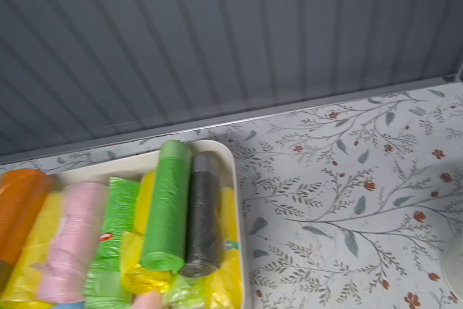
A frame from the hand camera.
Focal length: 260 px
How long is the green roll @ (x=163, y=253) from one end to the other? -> About 15.1 centimeters
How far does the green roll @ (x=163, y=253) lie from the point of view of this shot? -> About 25.0 centimeters
